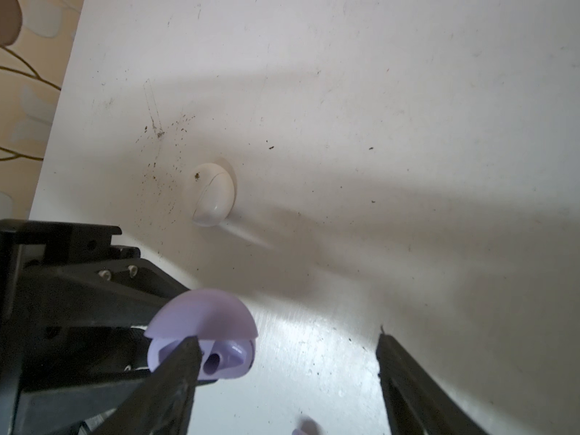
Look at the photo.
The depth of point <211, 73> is 23.5 cm.
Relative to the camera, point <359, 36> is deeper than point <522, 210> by 4.8 cm.
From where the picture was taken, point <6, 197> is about 46.5 cm away.
